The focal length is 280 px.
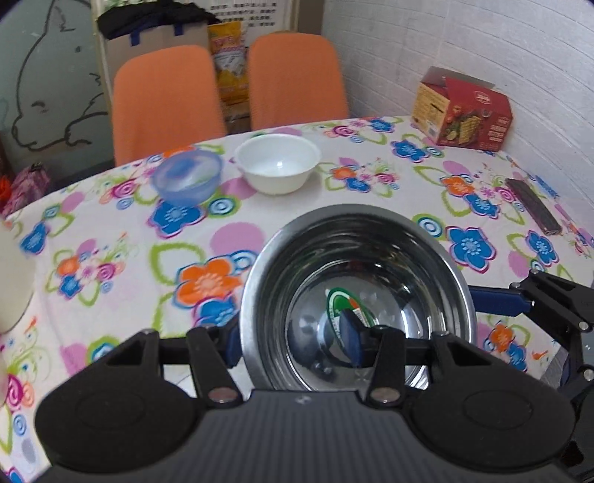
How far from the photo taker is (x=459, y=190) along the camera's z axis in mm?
420

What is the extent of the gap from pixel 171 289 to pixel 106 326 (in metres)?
0.086

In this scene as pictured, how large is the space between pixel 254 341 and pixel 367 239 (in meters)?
0.095

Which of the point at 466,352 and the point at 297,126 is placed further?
the point at 297,126

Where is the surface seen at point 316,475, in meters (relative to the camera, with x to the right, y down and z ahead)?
(0.002, 0.041, 0.037)

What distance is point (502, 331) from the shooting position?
249 mm

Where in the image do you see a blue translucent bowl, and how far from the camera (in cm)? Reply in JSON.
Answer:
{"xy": [188, 177], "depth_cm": 36.8}

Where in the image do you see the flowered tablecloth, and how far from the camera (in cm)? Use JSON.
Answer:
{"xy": [123, 238], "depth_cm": 30.0}

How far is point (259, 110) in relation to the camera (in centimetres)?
83.4

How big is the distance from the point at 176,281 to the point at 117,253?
0.102m

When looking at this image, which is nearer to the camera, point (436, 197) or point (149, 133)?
point (436, 197)

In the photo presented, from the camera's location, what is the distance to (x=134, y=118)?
66.6 centimetres

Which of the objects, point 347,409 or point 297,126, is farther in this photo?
point 297,126

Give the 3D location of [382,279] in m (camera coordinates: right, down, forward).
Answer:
(0.051, 0.022, 0.180)

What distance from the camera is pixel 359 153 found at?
46.3cm

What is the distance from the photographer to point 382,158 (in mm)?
461

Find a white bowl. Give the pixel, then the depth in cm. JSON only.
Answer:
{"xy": [278, 162], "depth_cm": 40.4}

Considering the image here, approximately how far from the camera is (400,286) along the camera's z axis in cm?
17.8

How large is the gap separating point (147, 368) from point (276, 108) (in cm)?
94.7

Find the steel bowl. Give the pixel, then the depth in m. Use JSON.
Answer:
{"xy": [371, 268], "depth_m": 0.179}

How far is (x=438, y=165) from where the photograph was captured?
467 millimetres
